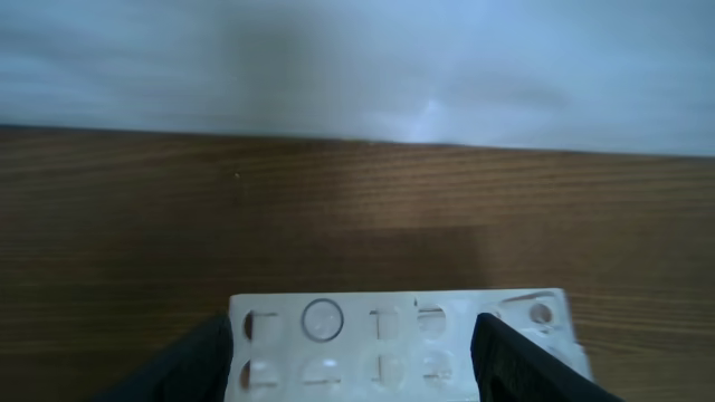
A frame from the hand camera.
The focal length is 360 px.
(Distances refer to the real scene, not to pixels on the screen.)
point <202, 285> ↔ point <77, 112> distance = 17.0 cm.
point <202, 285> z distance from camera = 26.2 cm.
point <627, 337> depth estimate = 28.4 cm.
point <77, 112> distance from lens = 28.1 cm.
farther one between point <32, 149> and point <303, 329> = Point <32, 149>.
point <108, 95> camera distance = 26.5 cm.
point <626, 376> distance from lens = 27.2 cm.
